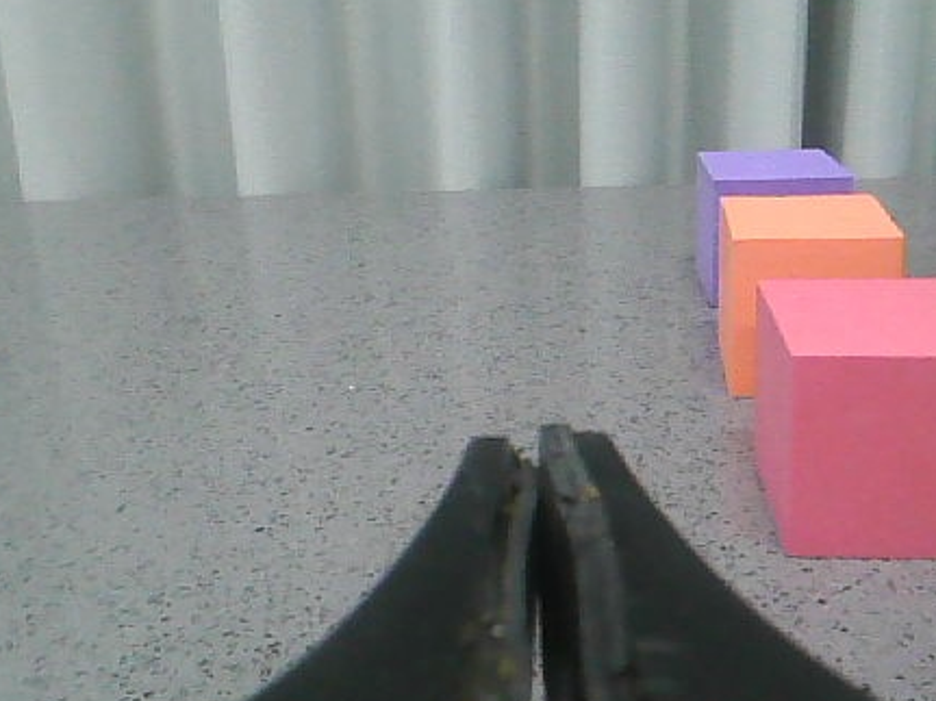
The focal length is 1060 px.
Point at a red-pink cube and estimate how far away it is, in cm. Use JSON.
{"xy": [891, 404], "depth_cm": 28.0}
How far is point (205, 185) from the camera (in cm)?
73.3
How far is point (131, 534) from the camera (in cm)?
31.8
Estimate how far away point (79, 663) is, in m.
0.264
